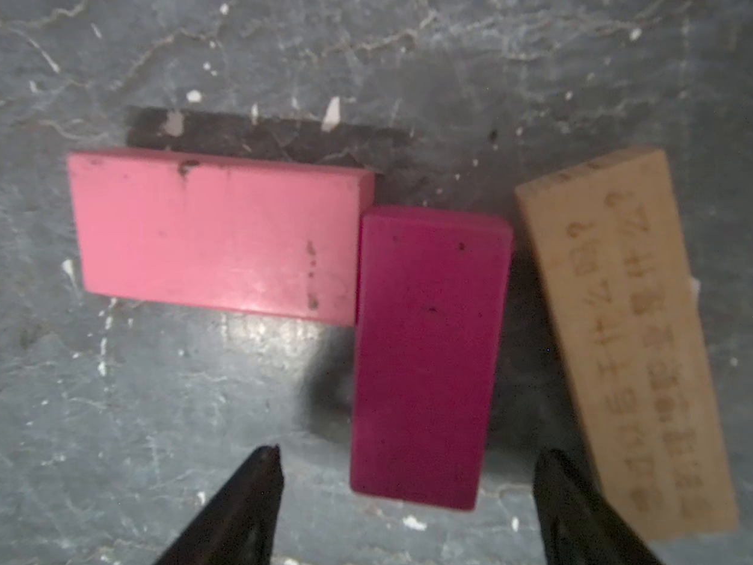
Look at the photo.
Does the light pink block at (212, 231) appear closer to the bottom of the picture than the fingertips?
No
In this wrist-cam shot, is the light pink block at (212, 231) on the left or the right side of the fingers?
Left
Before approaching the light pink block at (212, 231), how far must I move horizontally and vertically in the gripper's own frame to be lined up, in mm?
Left 41 millimeters, then up 53 millimeters
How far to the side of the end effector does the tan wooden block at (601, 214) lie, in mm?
Right 33 millimeters
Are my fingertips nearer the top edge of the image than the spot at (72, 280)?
No
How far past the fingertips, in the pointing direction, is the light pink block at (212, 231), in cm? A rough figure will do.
Approx. 1 centimeter
